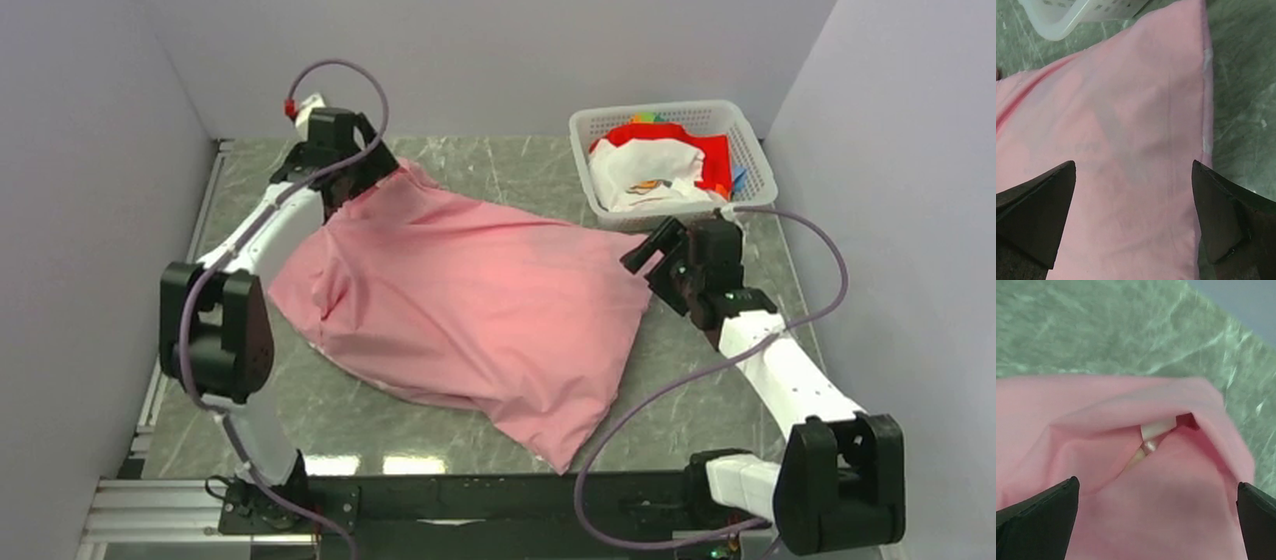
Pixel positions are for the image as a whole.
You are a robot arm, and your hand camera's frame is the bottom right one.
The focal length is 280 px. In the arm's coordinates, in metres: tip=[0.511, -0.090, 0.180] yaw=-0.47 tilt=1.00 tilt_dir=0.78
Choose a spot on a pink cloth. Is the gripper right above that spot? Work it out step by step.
Pink cloth: pixel (1155, 524)
Going straight down, the gripper lands at: (1108, 478)
Gap right in the image: about 0.034 m
Gap up in the image: about -0.036 m
Image right, in the arm's axes = (cos(yaw), sin(yaw)) = (cos(-0.47), sin(-0.47)) = (0.892, -0.453)
Image up, in the arm's axes = (-sin(yaw), cos(yaw)) = (0.453, 0.892)
Move = gap right * image right + gap up * image up = 0.034 * (0.892, -0.453) + (-0.036) * (0.453, 0.892) = (0.014, -0.048) m
Target = tip + move = (0.511, -0.090) + (0.014, -0.048) = (0.525, -0.138) m
Distance to move = sqrt(0.014^2 + (-0.048)^2) = 0.050 m
Lined up (within 0.02 m)? 0.050 >= 0.02, so no
